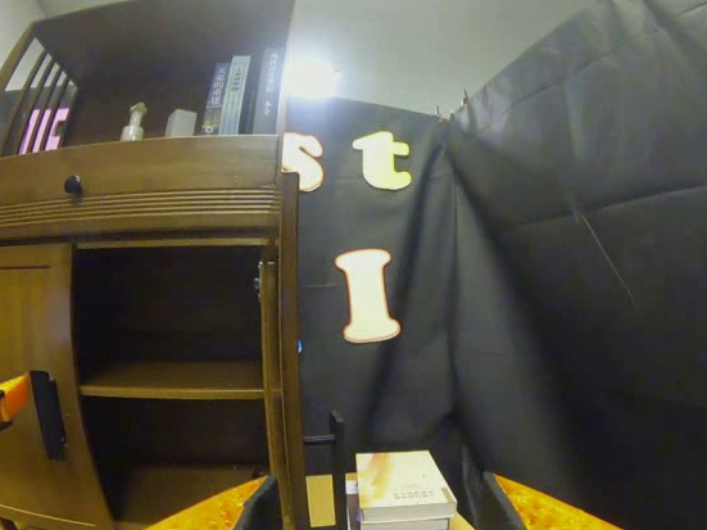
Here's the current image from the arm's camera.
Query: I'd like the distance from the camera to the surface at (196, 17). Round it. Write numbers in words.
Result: twenty-six inches
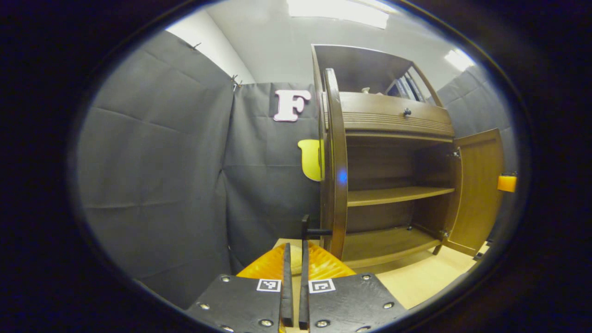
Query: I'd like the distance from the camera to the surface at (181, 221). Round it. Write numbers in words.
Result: twenty-one inches
